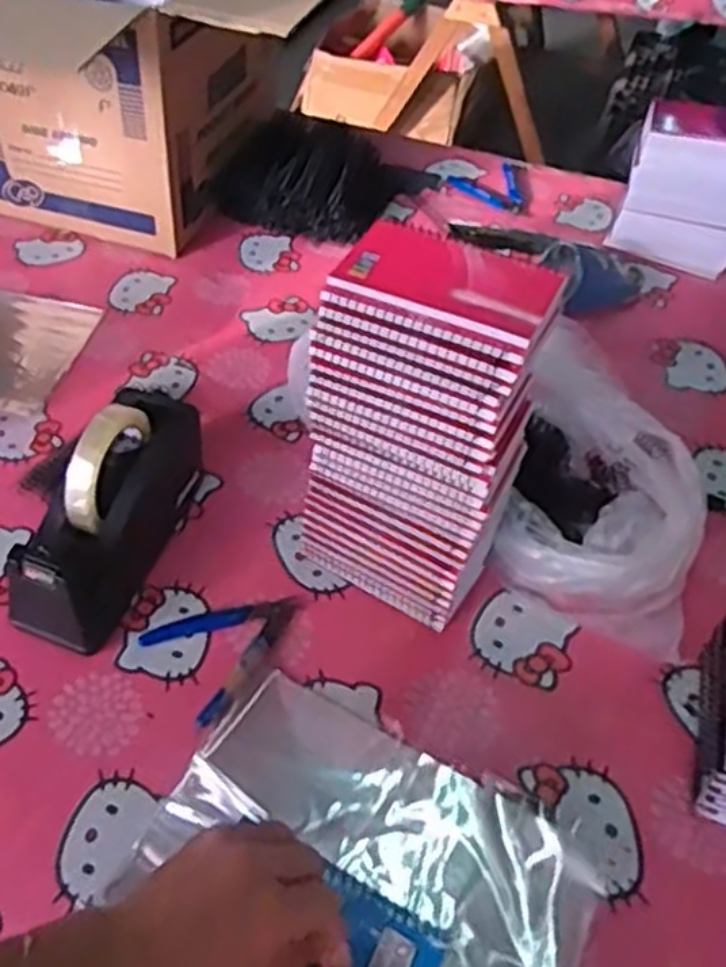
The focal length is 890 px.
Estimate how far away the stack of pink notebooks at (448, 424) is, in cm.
65.7
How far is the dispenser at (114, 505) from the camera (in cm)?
71.6
